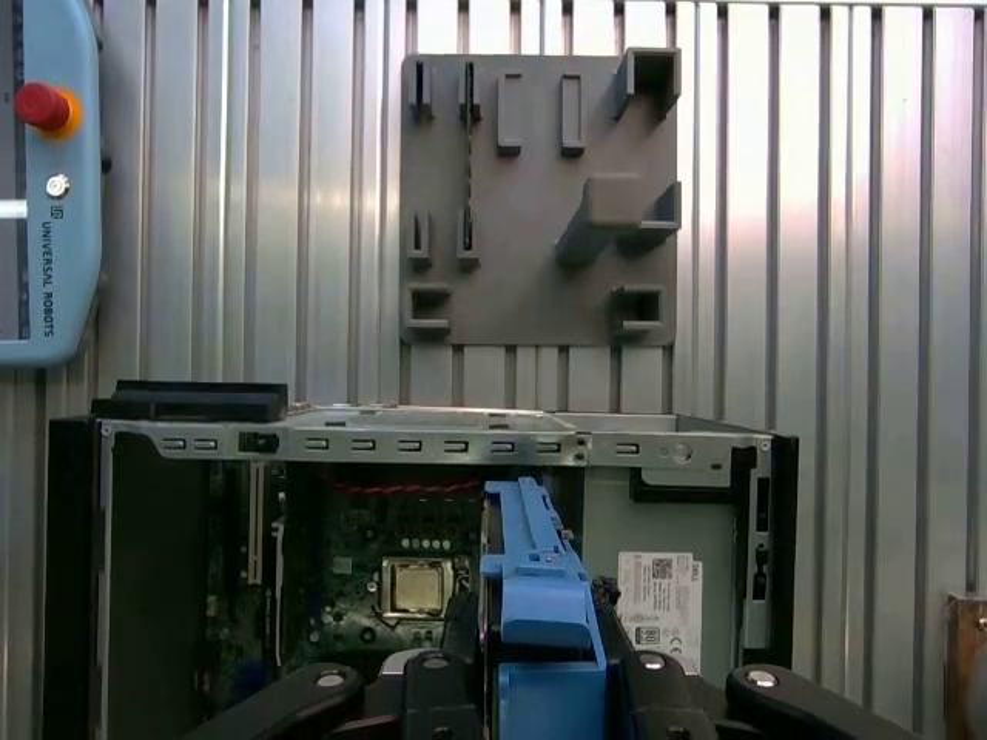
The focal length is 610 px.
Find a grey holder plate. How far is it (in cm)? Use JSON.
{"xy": [540, 188], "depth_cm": 45.3}
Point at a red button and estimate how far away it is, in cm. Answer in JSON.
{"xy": [42, 107], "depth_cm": 39.8}
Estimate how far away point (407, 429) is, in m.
0.29
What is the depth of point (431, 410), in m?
0.44
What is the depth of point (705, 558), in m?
0.30
